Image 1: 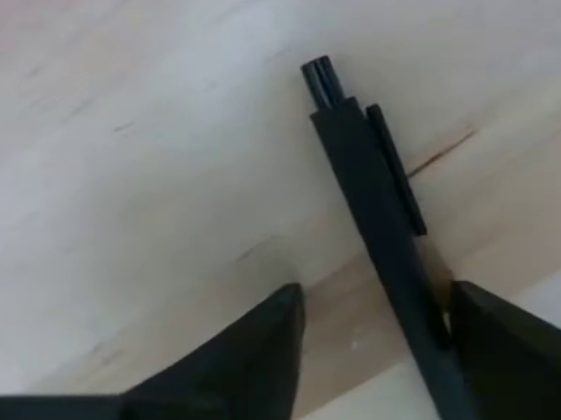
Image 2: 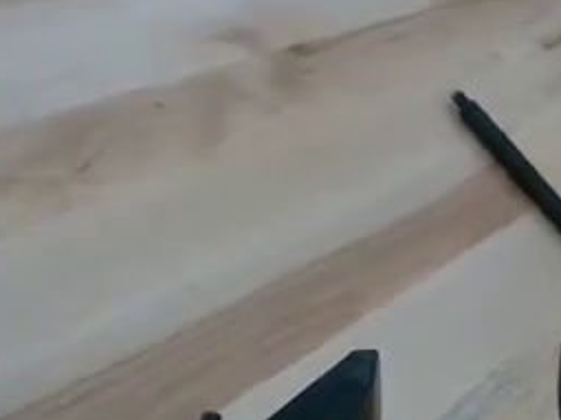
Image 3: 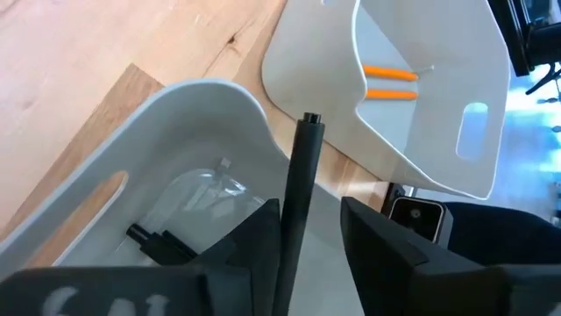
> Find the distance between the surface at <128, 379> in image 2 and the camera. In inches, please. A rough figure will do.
9 inches
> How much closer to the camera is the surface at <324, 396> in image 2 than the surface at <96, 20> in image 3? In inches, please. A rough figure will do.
2 inches
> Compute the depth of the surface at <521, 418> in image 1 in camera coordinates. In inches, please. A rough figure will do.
3 inches
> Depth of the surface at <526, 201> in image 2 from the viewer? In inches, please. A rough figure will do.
13 inches
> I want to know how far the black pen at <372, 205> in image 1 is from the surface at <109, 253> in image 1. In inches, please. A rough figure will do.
2 inches
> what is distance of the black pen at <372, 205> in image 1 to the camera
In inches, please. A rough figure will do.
4 inches
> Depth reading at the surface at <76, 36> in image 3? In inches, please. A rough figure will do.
5 inches
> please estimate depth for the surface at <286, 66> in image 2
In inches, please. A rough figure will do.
13 inches
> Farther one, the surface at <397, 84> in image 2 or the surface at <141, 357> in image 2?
The surface at <397, 84> in image 2
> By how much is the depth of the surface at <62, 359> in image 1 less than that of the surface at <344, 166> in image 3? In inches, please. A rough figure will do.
5 inches
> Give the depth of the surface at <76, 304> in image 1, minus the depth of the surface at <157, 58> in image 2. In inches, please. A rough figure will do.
-8 inches
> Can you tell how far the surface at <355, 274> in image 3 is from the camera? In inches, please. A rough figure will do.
4 inches
